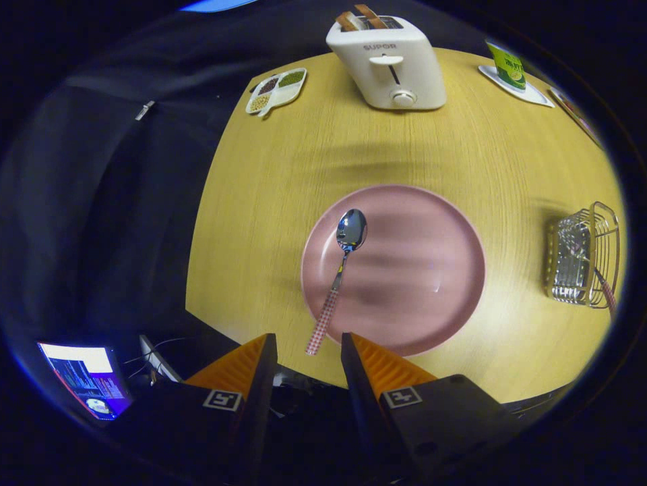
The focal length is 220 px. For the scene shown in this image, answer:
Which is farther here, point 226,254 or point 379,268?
point 226,254

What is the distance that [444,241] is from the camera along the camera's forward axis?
0.219 metres

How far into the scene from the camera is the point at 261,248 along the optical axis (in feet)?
1.137

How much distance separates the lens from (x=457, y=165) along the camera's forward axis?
0.223m

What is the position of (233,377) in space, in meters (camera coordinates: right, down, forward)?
(-0.042, 0.074, 0.080)

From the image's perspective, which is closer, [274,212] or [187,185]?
[274,212]

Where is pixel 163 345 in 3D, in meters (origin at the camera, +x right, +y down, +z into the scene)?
(-0.656, 0.483, 0.636)

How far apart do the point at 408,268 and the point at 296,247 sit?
0.517 feet

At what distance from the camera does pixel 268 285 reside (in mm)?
331

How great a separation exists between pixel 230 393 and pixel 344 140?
1.154 ft

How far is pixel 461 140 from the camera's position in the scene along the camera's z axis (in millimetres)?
219

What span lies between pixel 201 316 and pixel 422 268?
17.46 inches

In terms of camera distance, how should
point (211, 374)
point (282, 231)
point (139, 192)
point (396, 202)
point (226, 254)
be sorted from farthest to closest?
point (139, 192)
point (226, 254)
point (282, 231)
point (396, 202)
point (211, 374)

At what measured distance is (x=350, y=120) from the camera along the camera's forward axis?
30.3cm

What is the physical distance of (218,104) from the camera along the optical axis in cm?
67.0

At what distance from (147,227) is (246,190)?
54.1cm

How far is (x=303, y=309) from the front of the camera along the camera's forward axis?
29.8 centimetres
